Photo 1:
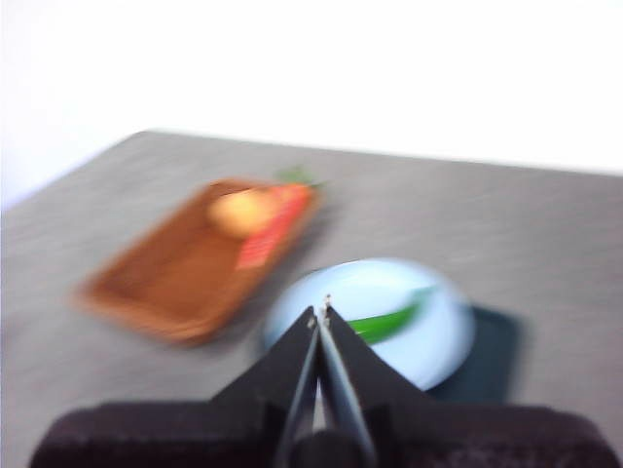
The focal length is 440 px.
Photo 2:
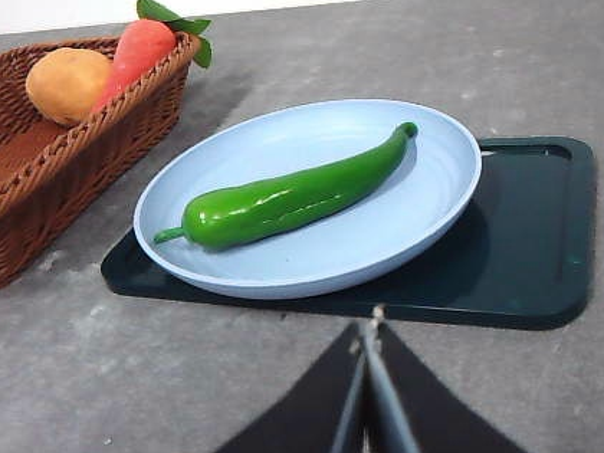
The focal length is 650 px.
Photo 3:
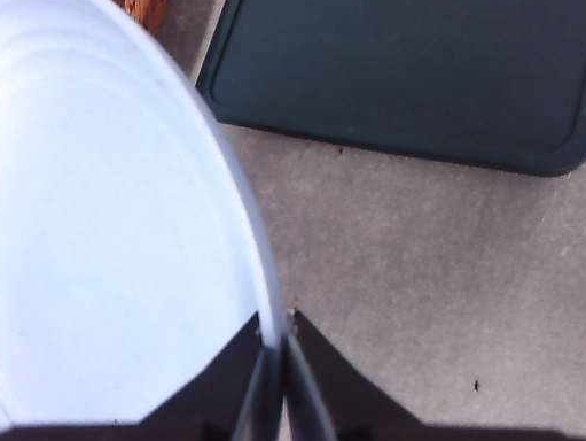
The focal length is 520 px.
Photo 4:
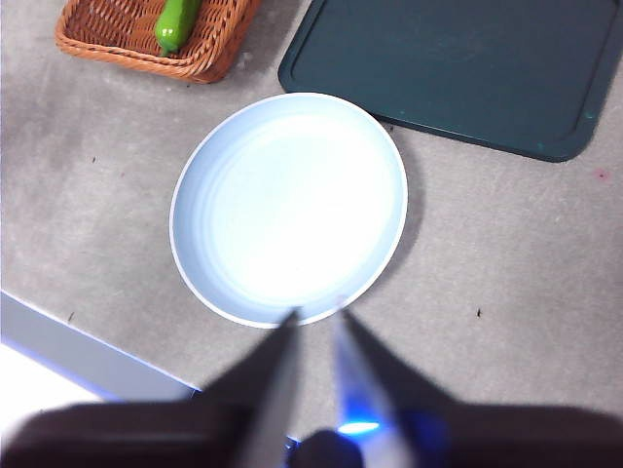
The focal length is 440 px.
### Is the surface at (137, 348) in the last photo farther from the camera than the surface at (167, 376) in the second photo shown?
yep

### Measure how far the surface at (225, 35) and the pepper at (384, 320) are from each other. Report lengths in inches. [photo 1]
24.5 inches

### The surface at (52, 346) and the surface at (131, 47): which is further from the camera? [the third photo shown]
the surface at (52, 346)

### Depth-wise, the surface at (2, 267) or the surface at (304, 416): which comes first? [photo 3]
the surface at (304, 416)

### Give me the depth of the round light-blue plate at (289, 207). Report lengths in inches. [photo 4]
14.8 inches

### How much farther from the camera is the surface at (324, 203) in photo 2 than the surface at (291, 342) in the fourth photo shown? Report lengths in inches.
10.4 inches

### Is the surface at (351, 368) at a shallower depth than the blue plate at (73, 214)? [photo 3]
yep

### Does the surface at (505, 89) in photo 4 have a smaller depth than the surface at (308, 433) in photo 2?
nope

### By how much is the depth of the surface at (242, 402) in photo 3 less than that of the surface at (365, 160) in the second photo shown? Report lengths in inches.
11.5 inches

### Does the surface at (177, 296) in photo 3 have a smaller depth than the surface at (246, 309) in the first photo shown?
yep

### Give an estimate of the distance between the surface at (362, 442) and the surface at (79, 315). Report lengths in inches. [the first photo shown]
23.6 inches

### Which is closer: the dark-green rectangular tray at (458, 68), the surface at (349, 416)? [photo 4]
the surface at (349, 416)

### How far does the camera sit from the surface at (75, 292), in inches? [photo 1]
24.1 inches

